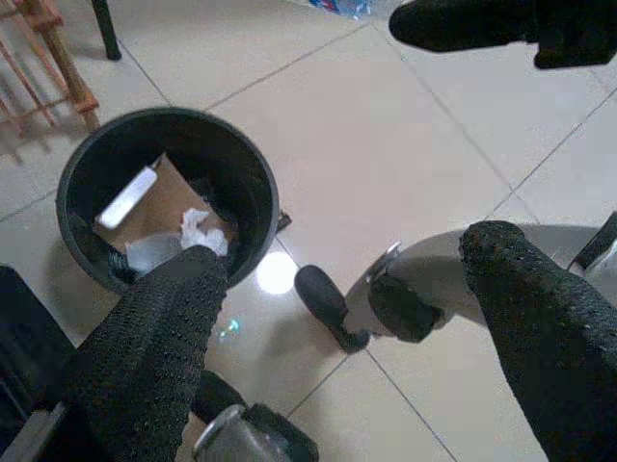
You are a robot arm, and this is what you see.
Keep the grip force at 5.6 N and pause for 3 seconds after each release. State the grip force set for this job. The grip force is set at 5.6 N.
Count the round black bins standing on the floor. One
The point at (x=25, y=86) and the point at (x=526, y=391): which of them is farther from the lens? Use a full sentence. In terms of distance to the camera, between the point at (x=25, y=86) and the point at (x=526, y=391) the larger belongs to the point at (x=25, y=86).
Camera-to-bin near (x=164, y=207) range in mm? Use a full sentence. Measured from the camera, the bin near (x=164, y=207) is 556 mm away.
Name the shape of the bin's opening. Round
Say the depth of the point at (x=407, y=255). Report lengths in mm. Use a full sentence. The picture puts the point at (x=407, y=255) at a depth of 369 mm.
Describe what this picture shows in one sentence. Robotic gripper parts with black fingers are seen above a pale tiled floor, next to a round black bin with some rubbish in it.
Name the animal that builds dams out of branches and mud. The beaver
